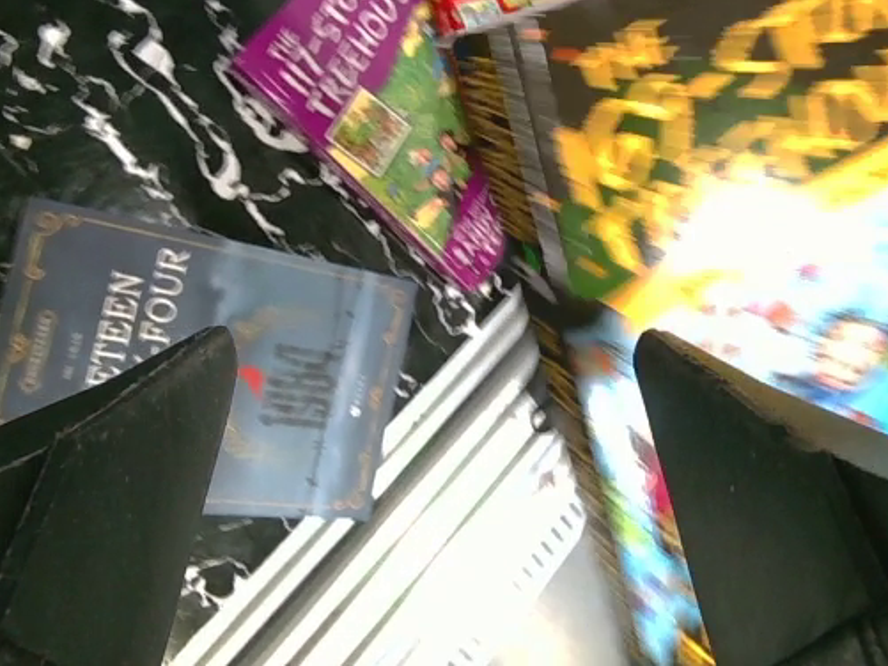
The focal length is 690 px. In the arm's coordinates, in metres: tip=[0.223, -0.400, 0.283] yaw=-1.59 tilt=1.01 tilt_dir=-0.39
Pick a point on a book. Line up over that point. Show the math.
Book: at (105, 289)
Spot straight below the gripper: (205, 297)
Offset right in the image ≈ -0.048 m
Offset up in the image ≈ 0.003 m
Image right, in the arm's axes = (cos(yaw), sin(yaw)) = (cos(-1.59), sin(-1.59)) = (-0.019, -1.000)
Image up, in the arm's axes = (-sin(yaw), cos(yaw)) = (1.000, -0.019)
Move = offset right * image right + offset up * image up = -0.048 * (-0.019, -1.000) + 0.003 * (1.000, -0.019) = (0.004, 0.048) m
Goal = tip + move = (0.223, -0.400) + (0.004, 0.048) = (0.227, -0.352) m
Distance to move = sqrt(0.004^2 + 0.048^2) = 0.048 m
Lined up before moving (within 0.02 m)? 0.048 >= 0.02, so no
